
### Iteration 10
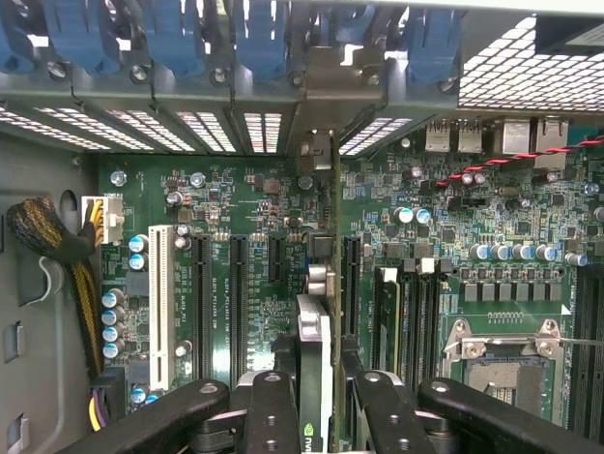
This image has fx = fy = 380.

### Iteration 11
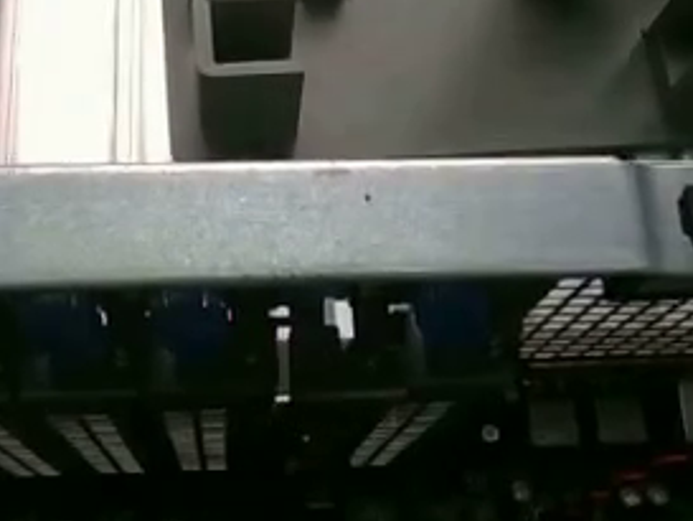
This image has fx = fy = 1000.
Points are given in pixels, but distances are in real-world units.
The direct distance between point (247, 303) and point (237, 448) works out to 6.7 centimetres.
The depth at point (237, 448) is 21.9 centimetres.
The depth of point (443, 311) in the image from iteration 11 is 15.7 centimetres.
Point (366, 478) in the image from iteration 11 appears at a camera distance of 26.7 centimetres.
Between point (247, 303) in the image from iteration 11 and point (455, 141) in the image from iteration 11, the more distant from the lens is point (455, 141) in the image from iteration 11.
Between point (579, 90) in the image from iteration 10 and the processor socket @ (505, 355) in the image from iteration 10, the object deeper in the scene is the processor socket @ (505, 355) in the image from iteration 10.
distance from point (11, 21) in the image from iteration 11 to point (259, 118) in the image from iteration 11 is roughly 9.6 centimetres
